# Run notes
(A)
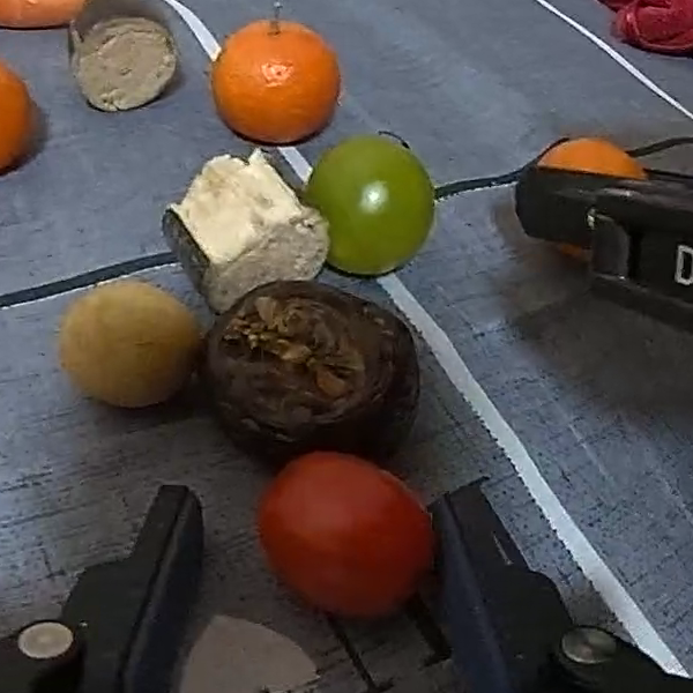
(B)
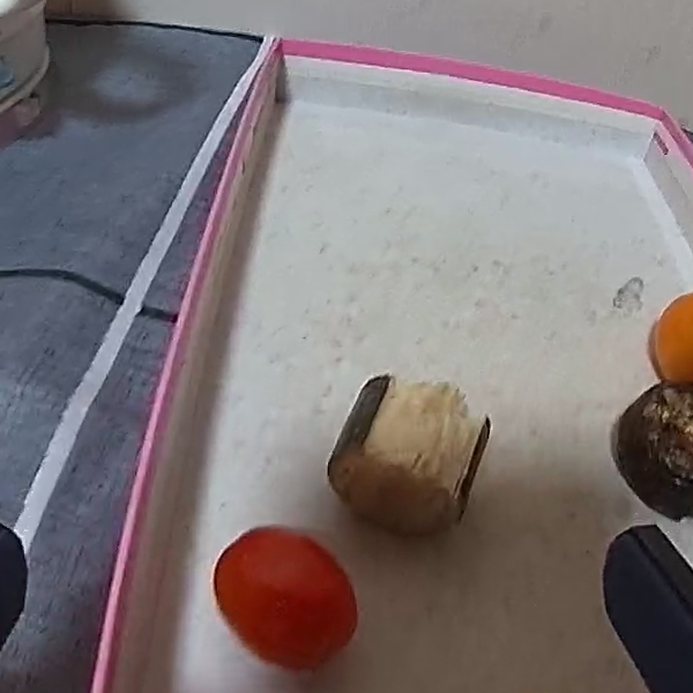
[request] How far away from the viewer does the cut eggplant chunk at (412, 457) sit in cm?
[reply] 14.9 cm.
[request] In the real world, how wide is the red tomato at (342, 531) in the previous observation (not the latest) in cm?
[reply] 3.1 cm.
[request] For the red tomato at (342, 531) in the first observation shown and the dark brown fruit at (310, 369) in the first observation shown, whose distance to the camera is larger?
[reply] The dark brown fruit.
